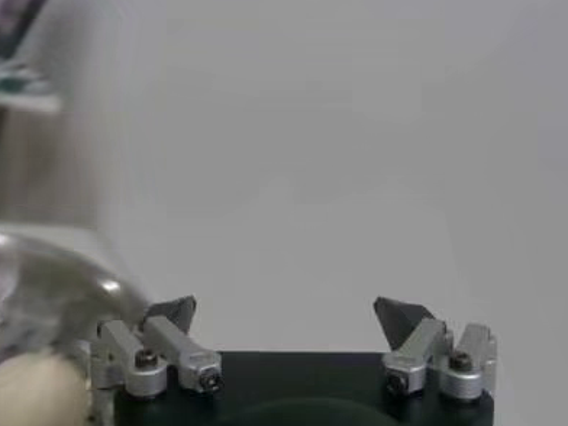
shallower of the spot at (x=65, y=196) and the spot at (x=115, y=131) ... the spot at (x=115, y=131)
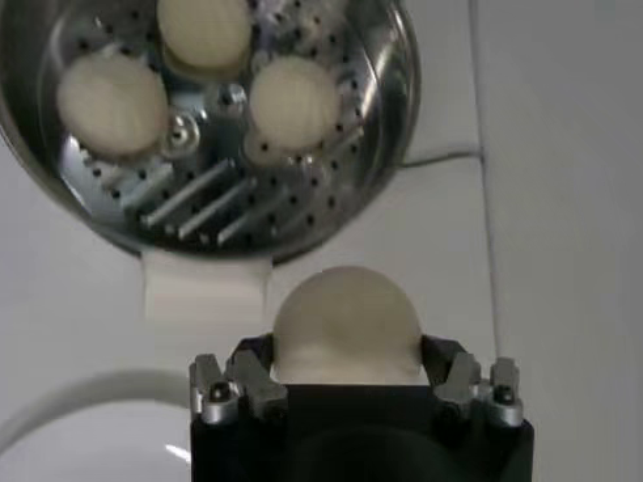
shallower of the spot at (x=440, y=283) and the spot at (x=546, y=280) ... the spot at (x=546, y=280)
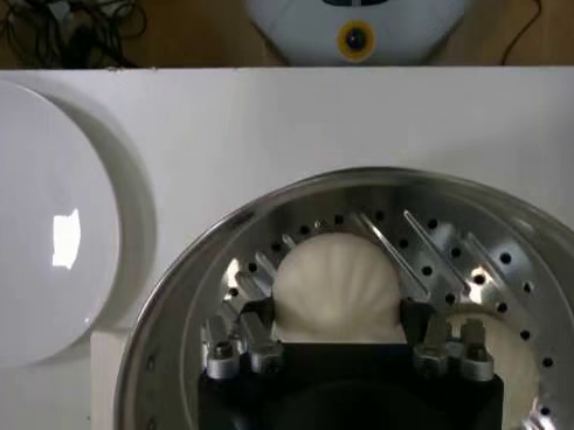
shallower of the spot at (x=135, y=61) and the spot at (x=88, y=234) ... the spot at (x=88, y=234)
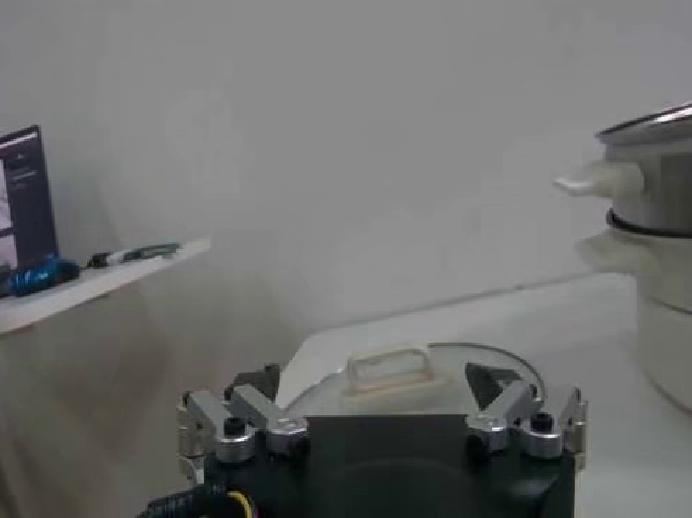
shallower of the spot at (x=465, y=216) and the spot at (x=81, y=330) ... the spot at (x=465, y=216)
